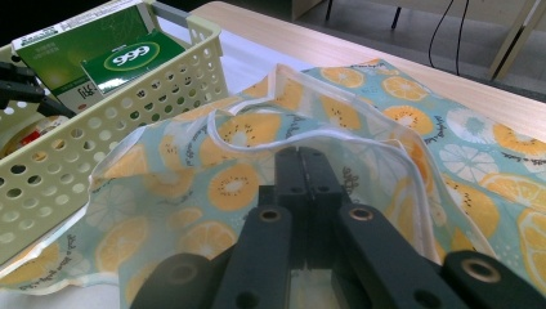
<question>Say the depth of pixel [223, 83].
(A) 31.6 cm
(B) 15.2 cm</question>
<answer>A</answer>
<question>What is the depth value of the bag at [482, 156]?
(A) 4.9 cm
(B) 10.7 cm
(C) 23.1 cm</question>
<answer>C</answer>
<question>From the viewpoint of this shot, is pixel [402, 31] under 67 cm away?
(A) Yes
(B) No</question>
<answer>B</answer>
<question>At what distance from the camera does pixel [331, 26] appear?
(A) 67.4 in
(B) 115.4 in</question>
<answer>A</answer>
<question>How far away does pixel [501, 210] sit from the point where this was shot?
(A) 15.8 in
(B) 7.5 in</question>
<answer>B</answer>
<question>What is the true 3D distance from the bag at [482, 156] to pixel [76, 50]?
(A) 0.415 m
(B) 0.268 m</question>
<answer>A</answer>
